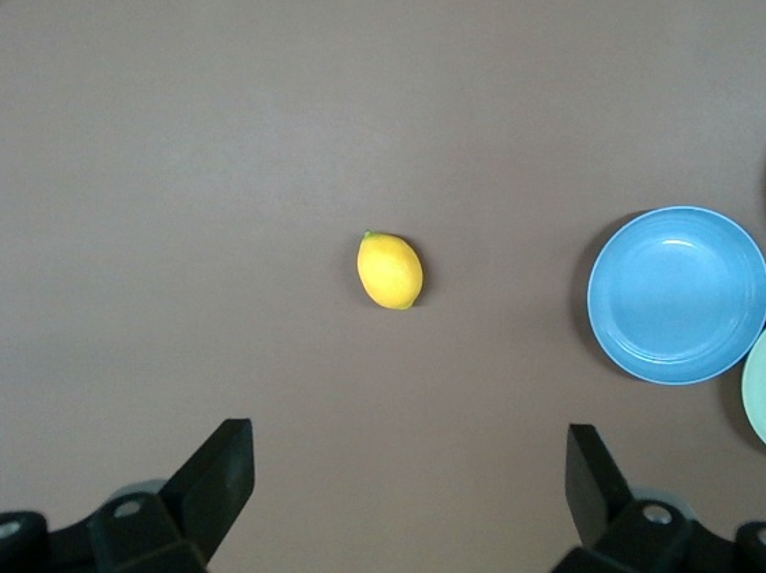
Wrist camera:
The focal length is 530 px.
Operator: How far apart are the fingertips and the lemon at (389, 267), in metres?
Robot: 0.395
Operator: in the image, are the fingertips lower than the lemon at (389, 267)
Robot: yes
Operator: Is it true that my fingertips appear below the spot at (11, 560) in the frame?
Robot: no
